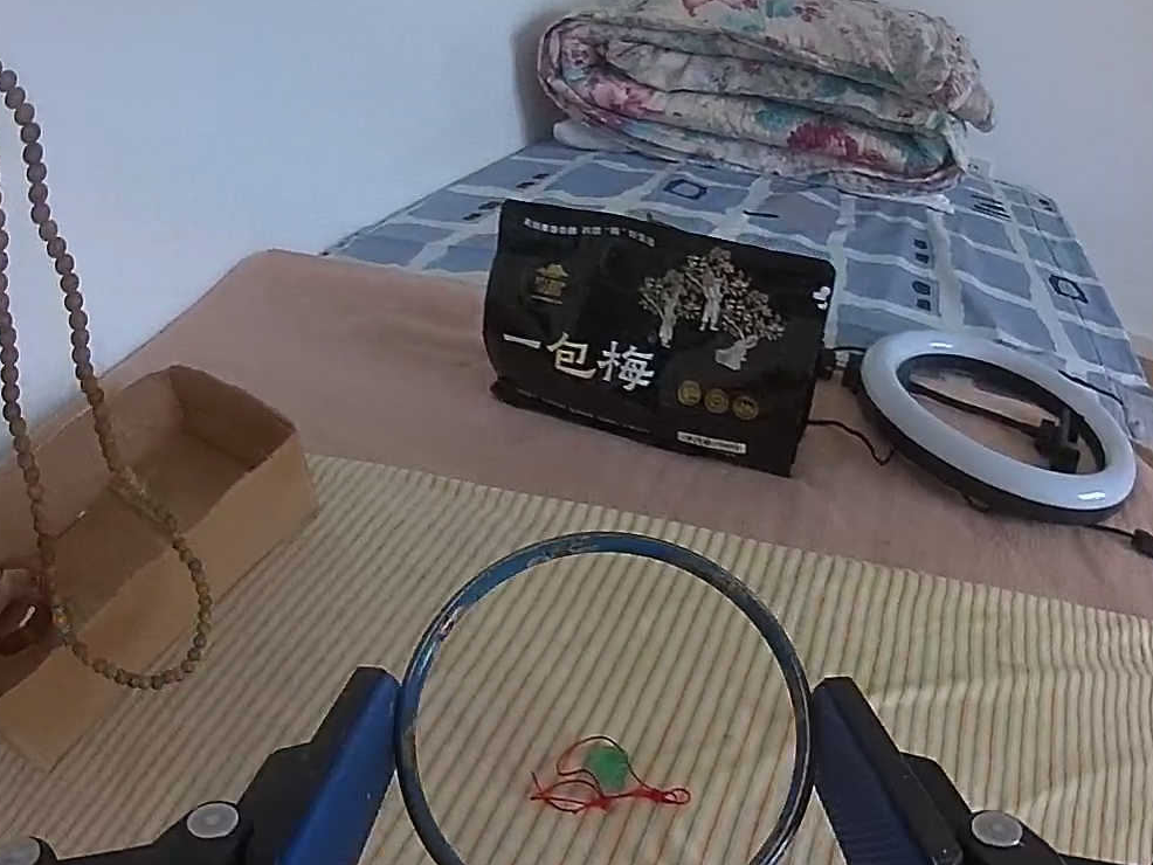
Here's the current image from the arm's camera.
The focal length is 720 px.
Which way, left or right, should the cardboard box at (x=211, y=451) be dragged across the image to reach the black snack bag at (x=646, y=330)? right
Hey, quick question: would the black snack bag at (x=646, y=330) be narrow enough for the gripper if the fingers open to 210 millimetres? yes
